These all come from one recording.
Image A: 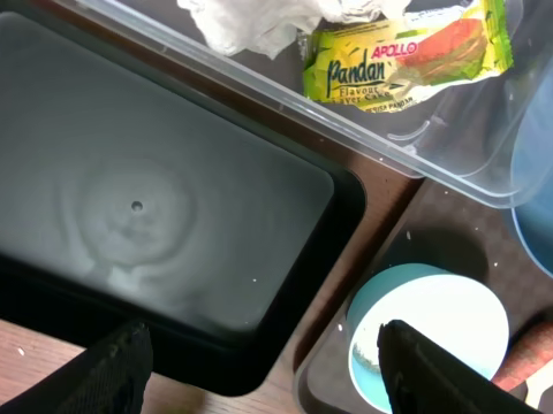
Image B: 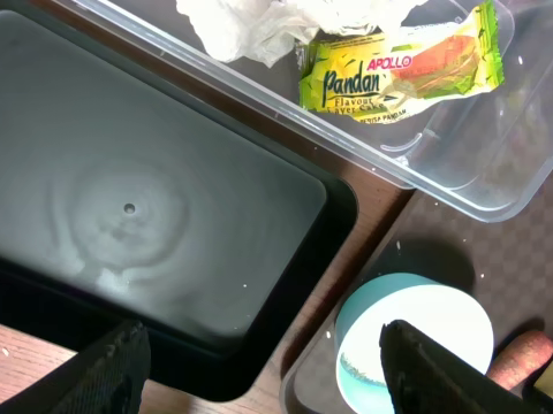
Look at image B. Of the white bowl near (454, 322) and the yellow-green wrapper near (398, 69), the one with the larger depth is the white bowl.
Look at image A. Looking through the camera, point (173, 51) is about 23.7 centimetres away.
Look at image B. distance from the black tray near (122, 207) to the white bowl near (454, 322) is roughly 26.5 centimetres
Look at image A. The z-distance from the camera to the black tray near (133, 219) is 26.7 centimetres.
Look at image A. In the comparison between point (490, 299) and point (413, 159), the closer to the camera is point (413, 159).
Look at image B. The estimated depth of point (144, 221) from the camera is 26.8 centimetres.
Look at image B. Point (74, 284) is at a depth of 27.3 centimetres.
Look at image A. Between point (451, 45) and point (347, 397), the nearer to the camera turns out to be point (451, 45).
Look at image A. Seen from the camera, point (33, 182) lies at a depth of 25.2 centimetres.
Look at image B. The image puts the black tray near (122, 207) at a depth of 26.3 centimetres.
